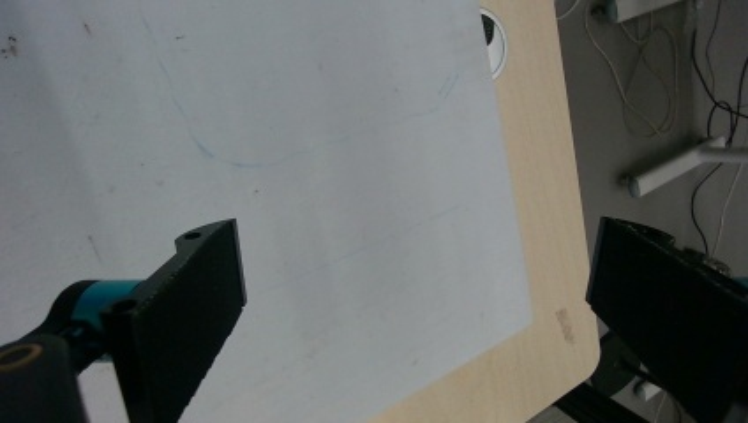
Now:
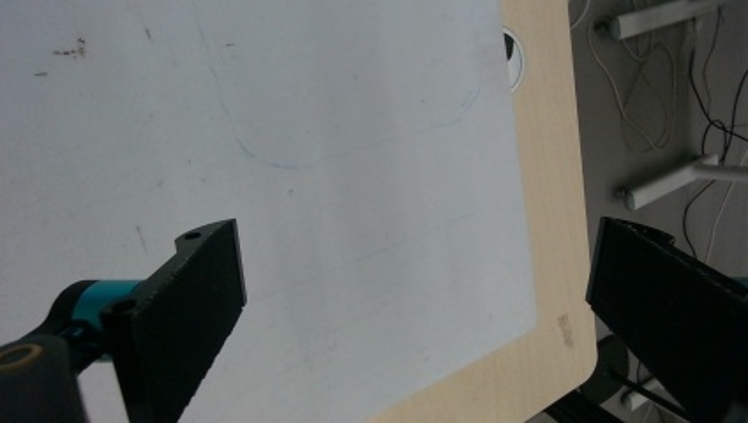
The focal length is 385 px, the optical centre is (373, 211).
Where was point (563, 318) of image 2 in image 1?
[562, 312]
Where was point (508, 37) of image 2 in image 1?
[488, 20]
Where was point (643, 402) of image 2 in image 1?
[656, 392]
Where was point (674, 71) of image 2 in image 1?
[676, 53]
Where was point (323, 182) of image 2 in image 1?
[291, 180]
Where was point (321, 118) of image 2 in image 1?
[286, 113]
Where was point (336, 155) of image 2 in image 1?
[303, 152]
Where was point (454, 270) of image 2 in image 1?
[439, 268]
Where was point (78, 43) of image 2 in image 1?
[9, 41]
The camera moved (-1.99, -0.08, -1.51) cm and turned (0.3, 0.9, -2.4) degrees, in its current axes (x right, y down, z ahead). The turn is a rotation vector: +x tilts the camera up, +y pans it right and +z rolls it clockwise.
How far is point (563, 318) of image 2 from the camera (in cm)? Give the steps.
In image 1: (562, 312)
Lens distortion: small
Corrected for the turn = (562, 312) rotated by (-0.3, -0.9, 2.4) degrees = (550, 321)
Shift in x = 550 - 563 = -13 px
Pixels from centre = 550 - 373 = 177 px
Depth = (focal length * move right - pixels from centre * move ahead) / shift = (385 * (-1.99) - 177 * (-1.51)) / (-13) = (-766.15 - (-267.27)) / (-13) = -498.88 / (-13) = 38.4 cm
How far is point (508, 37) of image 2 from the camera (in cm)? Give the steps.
In image 1: (488, 20)
Lens distortion: small
Corrected for the turn = (488, 20) rotated by (-0.3, -0.9, 2.4) degrees = (489, 28)
Shift in x = 489 - 508 = -19 px
Pixels from centre = 489 - 373 = 116 px
Depth = (focal length * move right - pixels from centre * move ahead) / shift = (385 * (-1.99) - 116 * (-1.51)) / (-19) = (-766.15 - (-175.16)) / (-19) = -590.99 / (-19) = 31.1 cm
